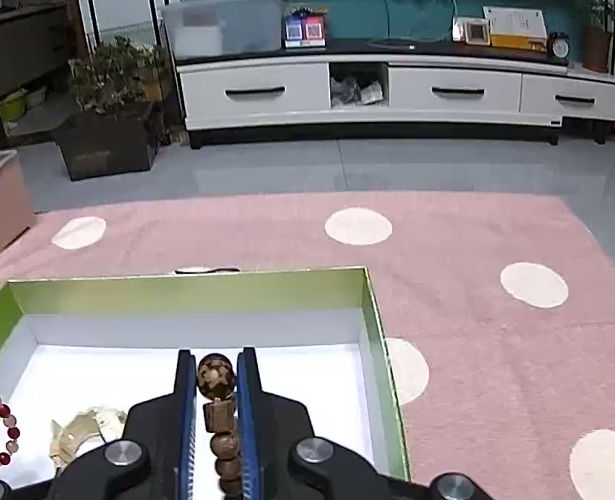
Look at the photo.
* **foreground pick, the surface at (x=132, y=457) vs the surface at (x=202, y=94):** The surface at (x=132, y=457).
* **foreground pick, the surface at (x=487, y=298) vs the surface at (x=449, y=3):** The surface at (x=487, y=298).
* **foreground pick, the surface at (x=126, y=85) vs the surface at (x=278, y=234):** The surface at (x=278, y=234).
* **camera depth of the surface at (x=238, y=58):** 1.67 m.
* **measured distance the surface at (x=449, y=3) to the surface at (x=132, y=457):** 2.20 m.
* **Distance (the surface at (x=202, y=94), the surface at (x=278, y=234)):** 1.44 m.
